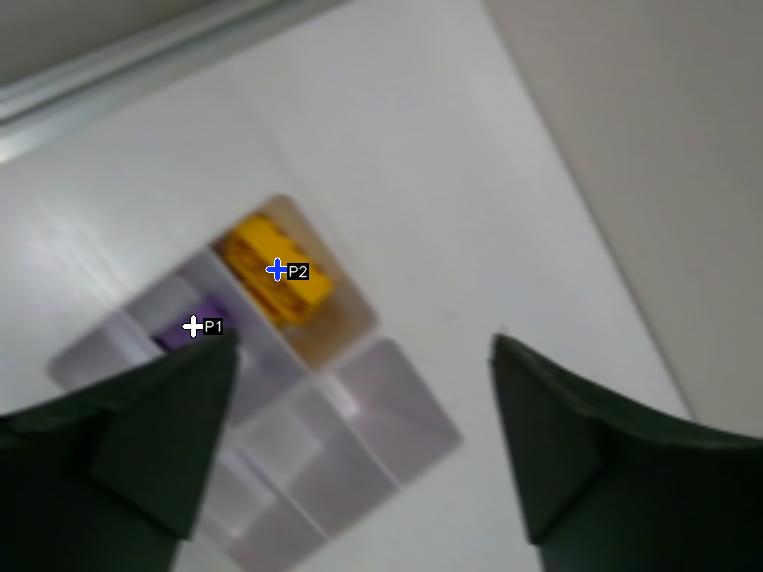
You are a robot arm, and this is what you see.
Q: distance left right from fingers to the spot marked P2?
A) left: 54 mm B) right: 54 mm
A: A
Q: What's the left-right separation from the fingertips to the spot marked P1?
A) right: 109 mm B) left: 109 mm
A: B
